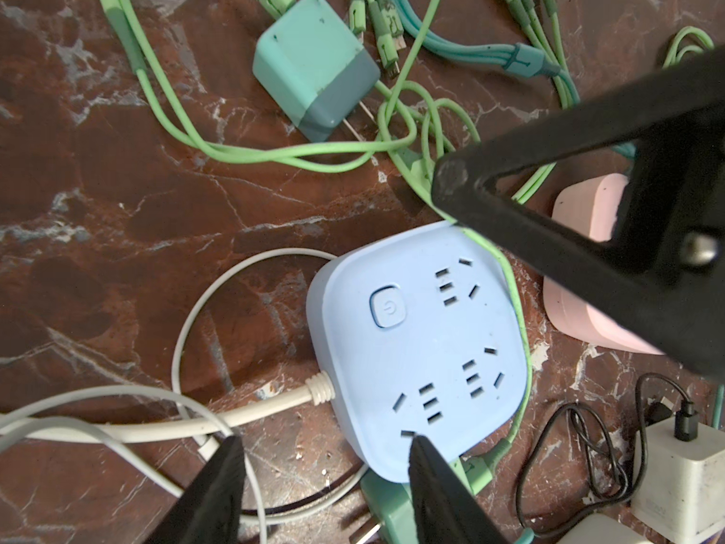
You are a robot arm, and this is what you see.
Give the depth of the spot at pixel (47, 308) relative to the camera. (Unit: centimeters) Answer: 11.3cm
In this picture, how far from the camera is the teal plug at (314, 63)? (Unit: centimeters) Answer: 13.9cm
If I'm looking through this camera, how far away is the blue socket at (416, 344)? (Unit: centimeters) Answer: 14.4cm
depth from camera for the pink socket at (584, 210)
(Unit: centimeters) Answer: 21.1cm
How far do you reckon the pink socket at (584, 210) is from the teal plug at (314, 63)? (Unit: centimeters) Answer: 17.8cm
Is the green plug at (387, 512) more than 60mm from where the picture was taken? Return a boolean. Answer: true
